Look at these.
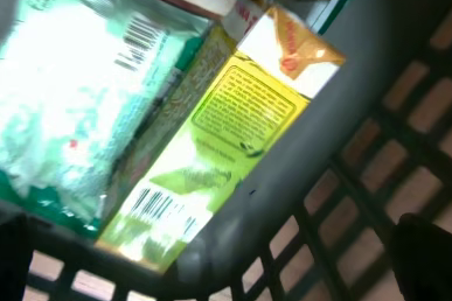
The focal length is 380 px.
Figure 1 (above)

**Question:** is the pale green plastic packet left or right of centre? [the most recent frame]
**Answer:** Left

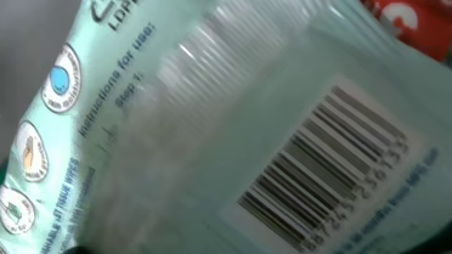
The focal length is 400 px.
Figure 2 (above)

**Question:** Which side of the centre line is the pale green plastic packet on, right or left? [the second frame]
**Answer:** Right

